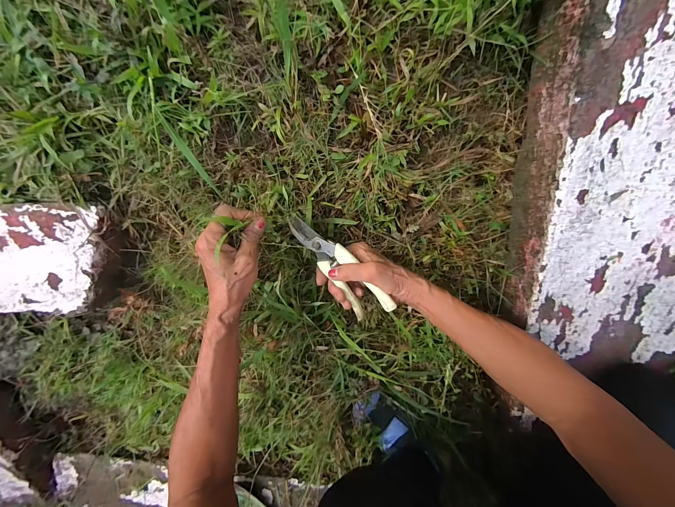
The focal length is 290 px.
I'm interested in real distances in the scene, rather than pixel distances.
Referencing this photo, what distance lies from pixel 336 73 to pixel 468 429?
588mm

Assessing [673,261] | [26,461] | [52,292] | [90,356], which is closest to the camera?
[673,261]

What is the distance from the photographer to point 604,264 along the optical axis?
31.5 cm

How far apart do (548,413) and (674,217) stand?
0.232m

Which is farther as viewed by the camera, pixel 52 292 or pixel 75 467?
pixel 75 467

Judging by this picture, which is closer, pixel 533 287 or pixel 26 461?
pixel 533 287

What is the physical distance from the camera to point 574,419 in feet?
0.873

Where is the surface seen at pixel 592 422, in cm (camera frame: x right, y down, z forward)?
(22.6, 15.0, 25.6)

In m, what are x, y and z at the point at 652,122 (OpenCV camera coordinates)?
(0.269, -0.112, 0.246)

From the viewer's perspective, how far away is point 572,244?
30.2 centimetres

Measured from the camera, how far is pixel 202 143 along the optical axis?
0.332 meters

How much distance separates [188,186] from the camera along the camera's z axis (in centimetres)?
35.2

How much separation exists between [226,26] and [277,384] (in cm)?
48.8

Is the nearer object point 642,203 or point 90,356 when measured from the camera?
point 642,203

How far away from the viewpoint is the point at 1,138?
0.333m

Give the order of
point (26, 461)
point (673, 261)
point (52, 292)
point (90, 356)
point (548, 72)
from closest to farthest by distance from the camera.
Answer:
point (548, 72) → point (673, 261) → point (52, 292) → point (90, 356) → point (26, 461)

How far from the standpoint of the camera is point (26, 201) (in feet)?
1.112

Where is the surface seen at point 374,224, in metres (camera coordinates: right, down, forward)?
(0.051, -0.039, 0.395)

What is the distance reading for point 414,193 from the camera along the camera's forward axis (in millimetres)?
374

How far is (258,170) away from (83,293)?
0.274 metres

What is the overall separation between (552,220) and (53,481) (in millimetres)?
987

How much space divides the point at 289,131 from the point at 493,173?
0.251 m

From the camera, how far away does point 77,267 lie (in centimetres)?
36.0
